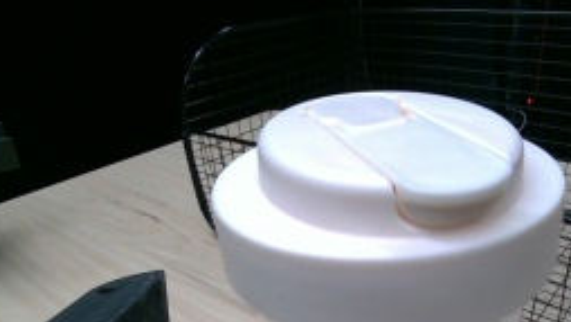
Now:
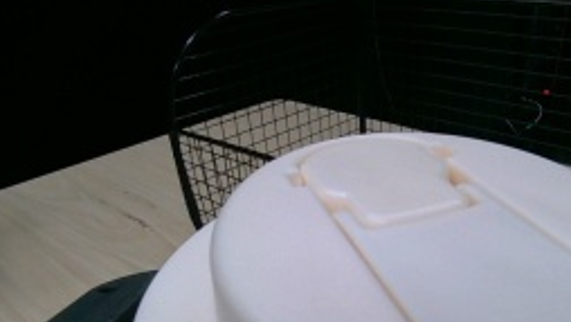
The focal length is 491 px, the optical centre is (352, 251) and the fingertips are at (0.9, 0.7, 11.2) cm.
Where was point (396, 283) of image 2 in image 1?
[361, 149]
